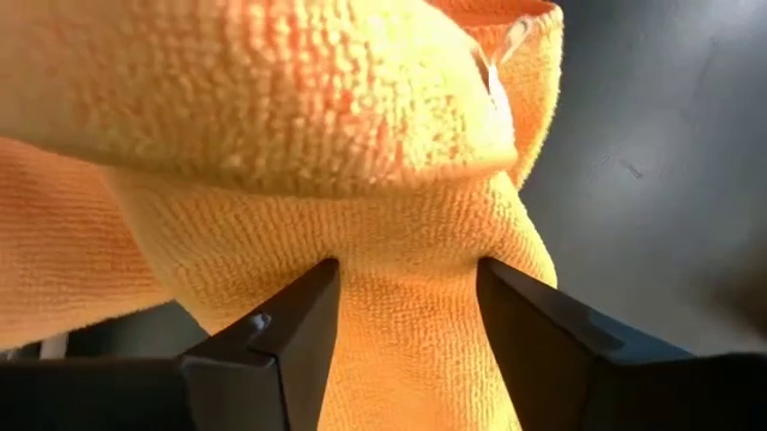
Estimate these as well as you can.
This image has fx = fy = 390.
- You're looking through the wrist camera. How would you move to aim straight at the cloth @ [414, 301]? Report lengths in inches.
- left by 0.0 inches and down by 0.3 inches
